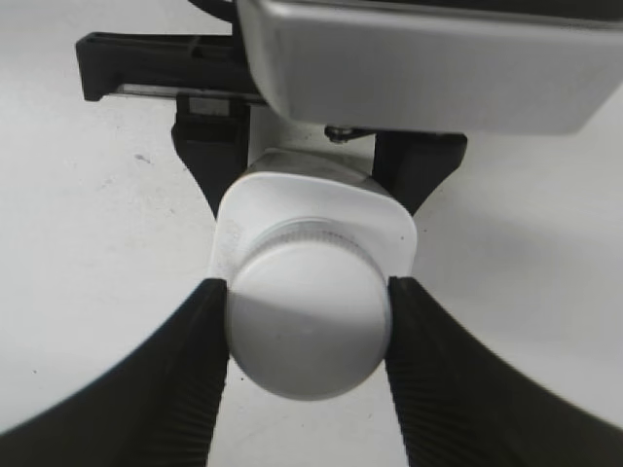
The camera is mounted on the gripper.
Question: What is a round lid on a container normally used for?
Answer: Closing the container

Question: Any idea how wide the cap @ 309,326 is (cm)? Leave out the unit.
Answer: 3.8

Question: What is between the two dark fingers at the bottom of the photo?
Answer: A white object with a smooth, round end is between the fingers.

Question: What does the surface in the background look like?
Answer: It is a plain, pale surface with a few small specks and faint marks.

